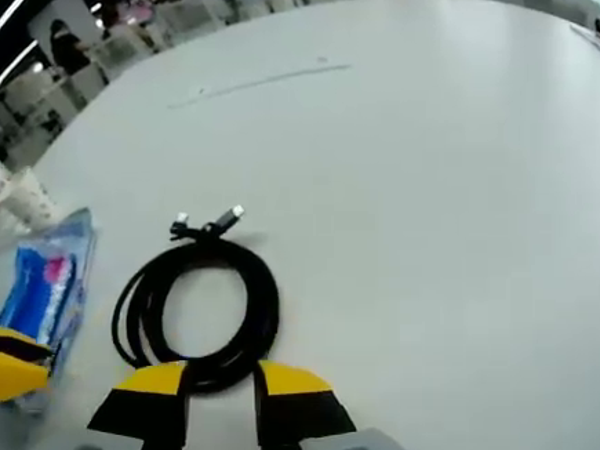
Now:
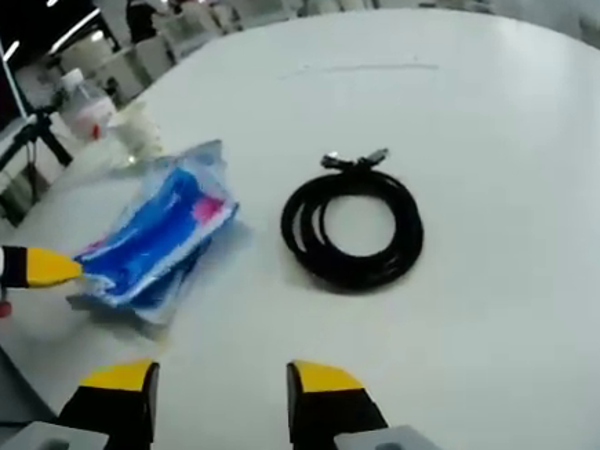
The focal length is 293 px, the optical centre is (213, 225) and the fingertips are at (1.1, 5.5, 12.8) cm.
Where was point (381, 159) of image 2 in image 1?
[232, 222]
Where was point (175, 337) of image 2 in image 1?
[55, 420]
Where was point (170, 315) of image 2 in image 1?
[46, 401]
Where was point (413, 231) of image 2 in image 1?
[266, 314]
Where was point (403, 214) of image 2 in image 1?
[254, 296]
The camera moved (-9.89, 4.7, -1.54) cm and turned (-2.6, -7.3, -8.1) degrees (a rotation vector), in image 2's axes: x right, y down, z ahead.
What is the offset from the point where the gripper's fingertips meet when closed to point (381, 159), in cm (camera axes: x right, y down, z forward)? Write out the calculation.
In image 1: (232, 222)
Lens distortion: too large to triangulate
Depth ≈ 20.8 cm
Right of the camera ≈ 13.7 cm
Down from the camera ≈ -5.4 cm
Offset = (right, down, depth) - fingertips = (13.7, -5.4, 20.8) - (1.1, 5.5, 12.8) = (12.6, -10.9, 8.0) cm
Would the fingertips close on that exact spot? no
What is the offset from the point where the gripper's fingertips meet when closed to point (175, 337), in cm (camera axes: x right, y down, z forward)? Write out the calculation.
In image 1: (55, 420)
Lens distortion: too large to triangulate
Depth ≈ 20.4 cm
Right of the camera ≈ -2.8 cm
Down from the camera ≈ 8.3 cm
Offset = (right, down, depth) - fingertips = (-2.8, 8.3, 20.4) - (1.1, 5.5, 12.8) = (-3.9, 2.8, 7.6) cm
Would the fingertips close on that exact spot? no
